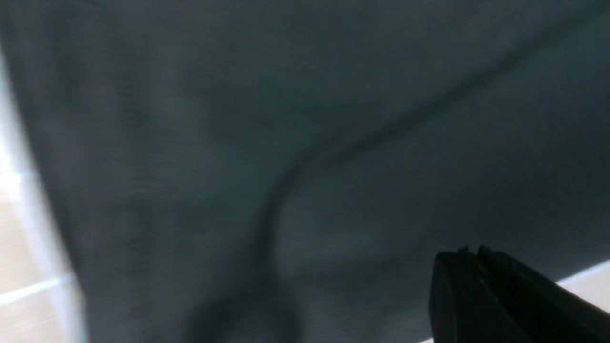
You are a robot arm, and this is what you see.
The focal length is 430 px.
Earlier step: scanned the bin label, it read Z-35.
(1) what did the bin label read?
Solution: The bin label read Z-35.
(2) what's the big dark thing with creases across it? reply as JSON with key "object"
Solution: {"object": "dark cloth"}
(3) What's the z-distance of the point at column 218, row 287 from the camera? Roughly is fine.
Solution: about 6 inches
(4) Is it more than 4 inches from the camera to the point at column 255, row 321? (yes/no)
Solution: yes
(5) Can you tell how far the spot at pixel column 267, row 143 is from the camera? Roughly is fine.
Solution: about 6 inches
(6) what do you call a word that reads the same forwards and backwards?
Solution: It's called a palindrome.
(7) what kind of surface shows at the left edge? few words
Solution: Light surface, possibly tiled, with pale lines
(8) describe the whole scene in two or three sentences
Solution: A dark, creased piece of fabric fills most of the view, lying over a pale surface that shows at the left edge and lower right. A black object, probably part of the gripper, pokes in at the bottom right. The image is quite blurry.
